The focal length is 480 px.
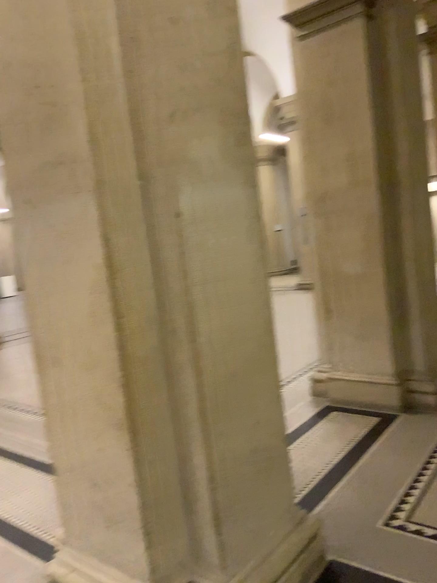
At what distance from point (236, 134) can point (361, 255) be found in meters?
2.17

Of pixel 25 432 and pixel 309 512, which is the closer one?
pixel 309 512

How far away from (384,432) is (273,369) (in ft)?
5.69

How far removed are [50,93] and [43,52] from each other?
140 mm

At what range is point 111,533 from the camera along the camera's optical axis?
1.88m

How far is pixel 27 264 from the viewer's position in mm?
1938

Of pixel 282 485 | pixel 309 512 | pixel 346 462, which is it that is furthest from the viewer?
pixel 346 462

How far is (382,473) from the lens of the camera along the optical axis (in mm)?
2889

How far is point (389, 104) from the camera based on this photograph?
12.2 ft

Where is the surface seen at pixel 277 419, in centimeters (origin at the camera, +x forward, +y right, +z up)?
(216, 26, -58)

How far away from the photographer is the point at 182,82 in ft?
5.69

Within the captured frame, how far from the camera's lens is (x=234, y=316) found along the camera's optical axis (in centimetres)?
193

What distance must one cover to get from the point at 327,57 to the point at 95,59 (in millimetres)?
2635

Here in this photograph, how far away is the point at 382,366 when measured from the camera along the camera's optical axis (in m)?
3.90

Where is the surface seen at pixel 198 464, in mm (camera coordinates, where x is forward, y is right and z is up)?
(1794, -79, -648)

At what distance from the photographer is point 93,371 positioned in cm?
178

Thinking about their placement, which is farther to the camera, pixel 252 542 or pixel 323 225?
pixel 323 225

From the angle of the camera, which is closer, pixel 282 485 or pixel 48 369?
pixel 48 369

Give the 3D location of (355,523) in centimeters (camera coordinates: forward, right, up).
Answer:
(245, 69, -119)

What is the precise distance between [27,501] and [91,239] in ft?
7.24

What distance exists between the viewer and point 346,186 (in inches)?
150

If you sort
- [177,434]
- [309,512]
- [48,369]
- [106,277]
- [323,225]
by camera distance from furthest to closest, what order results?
[323,225]
[309,512]
[48,369]
[177,434]
[106,277]

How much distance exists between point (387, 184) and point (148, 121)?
2.64 metres
